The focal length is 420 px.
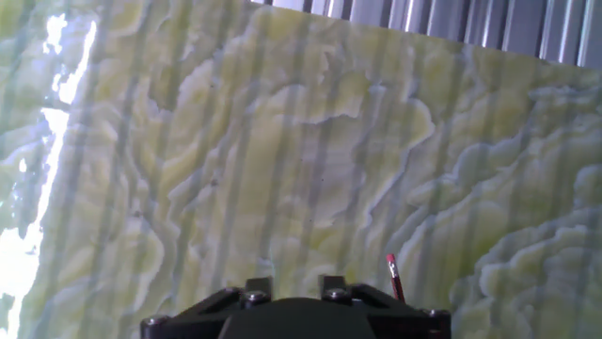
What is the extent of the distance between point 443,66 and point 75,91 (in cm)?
36.4

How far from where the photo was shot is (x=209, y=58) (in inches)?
16.60

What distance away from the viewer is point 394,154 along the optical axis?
0.421m

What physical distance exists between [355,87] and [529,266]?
24.5 centimetres

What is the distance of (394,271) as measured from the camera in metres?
0.372

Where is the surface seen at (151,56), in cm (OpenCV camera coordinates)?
(-15.0, -10.8, 42.1)

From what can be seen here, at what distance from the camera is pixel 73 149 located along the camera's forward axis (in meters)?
0.418

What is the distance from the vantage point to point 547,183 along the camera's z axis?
42.0 cm

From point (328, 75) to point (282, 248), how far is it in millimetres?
177

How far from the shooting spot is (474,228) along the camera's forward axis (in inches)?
16.50

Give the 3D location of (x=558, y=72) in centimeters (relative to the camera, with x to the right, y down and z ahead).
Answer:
(25.3, -9.2, 42.4)

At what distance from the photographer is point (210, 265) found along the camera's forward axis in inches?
16.45

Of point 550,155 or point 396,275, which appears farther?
point 550,155

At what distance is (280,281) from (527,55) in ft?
1.088

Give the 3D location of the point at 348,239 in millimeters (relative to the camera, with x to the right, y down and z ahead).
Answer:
(44, 73, 419)

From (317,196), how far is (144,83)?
20.4 cm

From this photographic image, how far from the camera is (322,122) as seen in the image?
421 mm

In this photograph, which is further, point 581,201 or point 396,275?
point 581,201

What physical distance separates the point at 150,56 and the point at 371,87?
0.220 m

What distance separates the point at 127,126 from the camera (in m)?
0.419

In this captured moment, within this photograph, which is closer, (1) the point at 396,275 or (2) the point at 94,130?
(1) the point at 396,275
